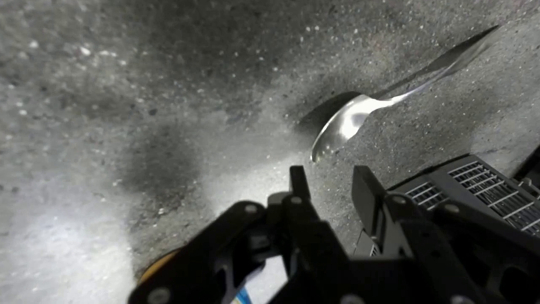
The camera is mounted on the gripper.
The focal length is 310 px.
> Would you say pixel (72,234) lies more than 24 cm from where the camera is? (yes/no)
no
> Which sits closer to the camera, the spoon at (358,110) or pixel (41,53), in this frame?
pixel (41,53)
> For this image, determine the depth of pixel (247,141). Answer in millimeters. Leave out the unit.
189
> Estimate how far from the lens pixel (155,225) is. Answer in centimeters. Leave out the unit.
20.0
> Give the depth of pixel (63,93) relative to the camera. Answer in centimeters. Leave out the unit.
12.8
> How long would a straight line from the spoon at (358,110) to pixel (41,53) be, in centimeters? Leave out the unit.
17.5
